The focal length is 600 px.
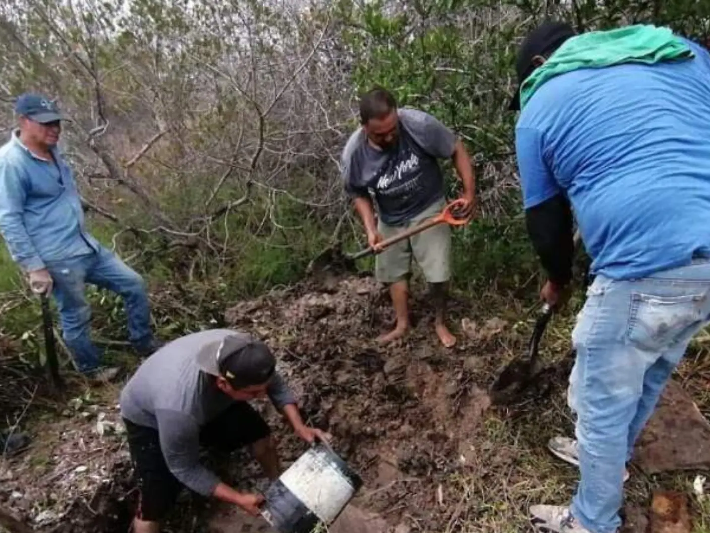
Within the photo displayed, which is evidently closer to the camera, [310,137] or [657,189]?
[657,189]

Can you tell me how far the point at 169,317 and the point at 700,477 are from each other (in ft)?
10.5

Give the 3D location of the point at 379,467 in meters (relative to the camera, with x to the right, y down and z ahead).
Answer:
(0.12, 0.99, 2.97)

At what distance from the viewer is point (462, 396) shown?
3.08 meters

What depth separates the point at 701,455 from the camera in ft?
8.09

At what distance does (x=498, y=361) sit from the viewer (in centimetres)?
322

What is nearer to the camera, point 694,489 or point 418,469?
point 694,489

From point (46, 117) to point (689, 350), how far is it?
3552 mm

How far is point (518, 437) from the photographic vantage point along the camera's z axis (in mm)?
2753

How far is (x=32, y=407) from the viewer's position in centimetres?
348

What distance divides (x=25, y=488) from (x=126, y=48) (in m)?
3.33

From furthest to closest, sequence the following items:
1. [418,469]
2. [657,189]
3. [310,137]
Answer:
[310,137], [418,469], [657,189]

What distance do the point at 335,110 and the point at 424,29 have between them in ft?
4.70

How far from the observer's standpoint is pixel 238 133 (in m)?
5.01

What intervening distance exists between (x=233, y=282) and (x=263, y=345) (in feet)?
7.39

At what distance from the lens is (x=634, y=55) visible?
5.75 ft

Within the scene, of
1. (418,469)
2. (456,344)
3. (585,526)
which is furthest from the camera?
(456,344)

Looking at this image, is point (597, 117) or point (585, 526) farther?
point (585, 526)

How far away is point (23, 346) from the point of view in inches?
143

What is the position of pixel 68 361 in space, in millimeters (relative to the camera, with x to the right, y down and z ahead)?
(-1742, 576, 3766)

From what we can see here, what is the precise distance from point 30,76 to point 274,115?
1.84m

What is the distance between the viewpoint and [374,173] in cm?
319

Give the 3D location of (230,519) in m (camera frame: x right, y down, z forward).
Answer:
(-0.60, 1.23, 2.96)
